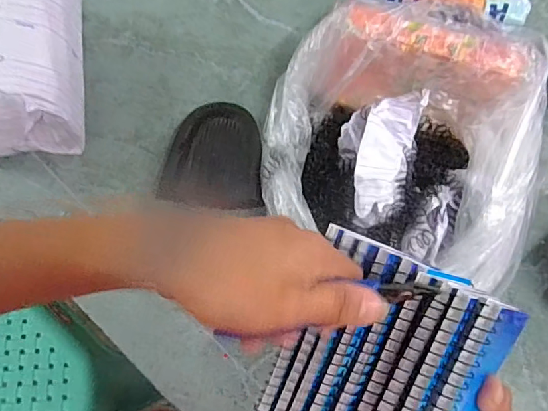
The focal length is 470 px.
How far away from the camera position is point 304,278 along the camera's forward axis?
22.4 centimetres

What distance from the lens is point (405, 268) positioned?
0.27 m

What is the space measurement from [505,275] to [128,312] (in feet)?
1.08

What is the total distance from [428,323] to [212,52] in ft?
1.24

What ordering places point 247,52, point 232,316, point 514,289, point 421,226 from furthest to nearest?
point 247,52, point 514,289, point 421,226, point 232,316

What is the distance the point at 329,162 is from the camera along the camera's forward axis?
0.46 meters

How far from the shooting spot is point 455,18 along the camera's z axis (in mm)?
414

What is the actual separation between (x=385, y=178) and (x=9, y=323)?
58.1 cm

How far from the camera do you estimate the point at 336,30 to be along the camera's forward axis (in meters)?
0.41

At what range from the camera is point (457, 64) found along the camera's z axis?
0.39 metres

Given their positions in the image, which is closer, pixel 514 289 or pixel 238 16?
pixel 514 289

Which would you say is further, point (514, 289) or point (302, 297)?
point (514, 289)

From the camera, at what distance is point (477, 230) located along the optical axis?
40.1 centimetres

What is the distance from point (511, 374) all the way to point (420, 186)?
0.19 meters

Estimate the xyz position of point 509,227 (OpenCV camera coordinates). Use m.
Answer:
(0.193, 0.018, 0.392)

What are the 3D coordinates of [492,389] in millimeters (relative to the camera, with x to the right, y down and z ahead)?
(124, 105, 273)

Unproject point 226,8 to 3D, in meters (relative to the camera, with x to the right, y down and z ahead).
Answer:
(-0.053, -0.221, 0.530)

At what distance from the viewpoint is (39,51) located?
0.40m

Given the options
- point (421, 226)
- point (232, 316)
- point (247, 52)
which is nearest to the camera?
point (232, 316)

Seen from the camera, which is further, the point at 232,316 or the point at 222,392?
the point at 222,392

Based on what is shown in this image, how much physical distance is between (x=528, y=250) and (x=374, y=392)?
11.27 inches

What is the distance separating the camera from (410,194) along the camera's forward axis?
433mm

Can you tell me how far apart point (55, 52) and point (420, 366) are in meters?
0.38
